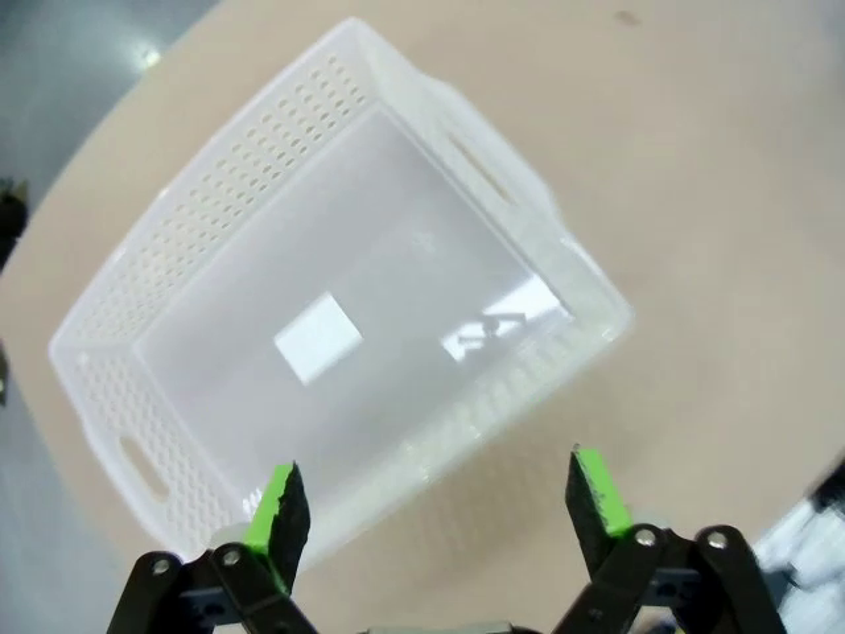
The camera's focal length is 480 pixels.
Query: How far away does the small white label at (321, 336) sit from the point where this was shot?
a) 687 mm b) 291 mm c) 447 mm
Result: b
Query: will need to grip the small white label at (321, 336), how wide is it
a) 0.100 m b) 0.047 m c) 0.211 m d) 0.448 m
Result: b
